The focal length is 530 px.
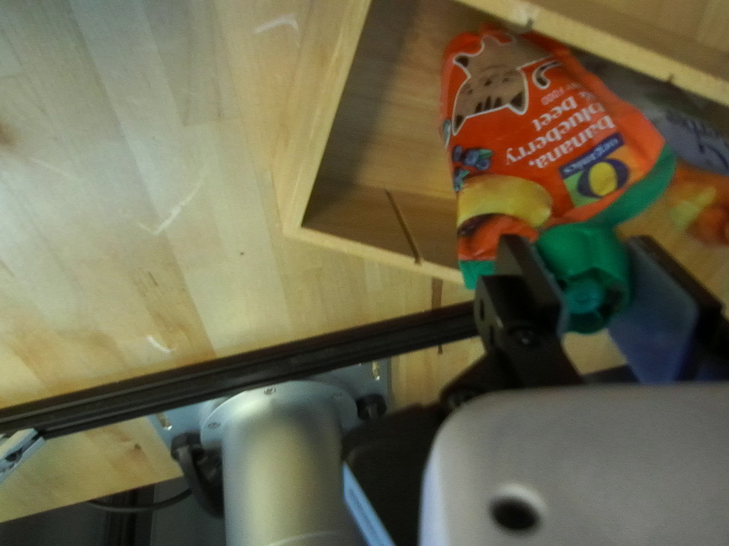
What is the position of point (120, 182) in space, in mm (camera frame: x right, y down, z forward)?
(-125, -47, 271)

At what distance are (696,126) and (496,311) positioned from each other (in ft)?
0.549

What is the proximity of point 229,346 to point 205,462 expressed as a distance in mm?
109

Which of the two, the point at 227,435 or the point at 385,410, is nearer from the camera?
the point at 227,435

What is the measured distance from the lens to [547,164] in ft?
0.625

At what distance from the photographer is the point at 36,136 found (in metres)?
0.245

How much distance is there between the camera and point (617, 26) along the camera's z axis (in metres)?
0.226

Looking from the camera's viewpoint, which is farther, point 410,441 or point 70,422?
point 70,422

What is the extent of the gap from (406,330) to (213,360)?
0.141 meters

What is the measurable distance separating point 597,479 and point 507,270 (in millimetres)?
89

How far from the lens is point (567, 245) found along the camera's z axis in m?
0.150

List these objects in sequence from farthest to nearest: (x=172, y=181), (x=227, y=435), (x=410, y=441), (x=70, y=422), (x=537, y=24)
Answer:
(x=227, y=435) → (x=70, y=422) → (x=172, y=181) → (x=537, y=24) → (x=410, y=441)

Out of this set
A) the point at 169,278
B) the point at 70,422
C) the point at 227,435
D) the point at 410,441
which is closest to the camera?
the point at 410,441

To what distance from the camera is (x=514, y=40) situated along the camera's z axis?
0.226 meters

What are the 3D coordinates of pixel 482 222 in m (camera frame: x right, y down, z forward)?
(0.043, -0.018, 0.192)

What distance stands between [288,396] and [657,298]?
0.315m

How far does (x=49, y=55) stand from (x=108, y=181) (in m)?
0.064

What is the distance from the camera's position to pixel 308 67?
0.751 ft

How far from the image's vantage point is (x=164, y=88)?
24.4 cm

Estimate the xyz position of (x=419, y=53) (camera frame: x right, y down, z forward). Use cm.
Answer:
(2.7, -10.5, 25.3)

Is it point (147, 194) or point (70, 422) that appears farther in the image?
point (70, 422)

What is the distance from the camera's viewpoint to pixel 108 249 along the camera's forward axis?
11.72 inches

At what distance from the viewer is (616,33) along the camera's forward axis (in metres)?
0.207
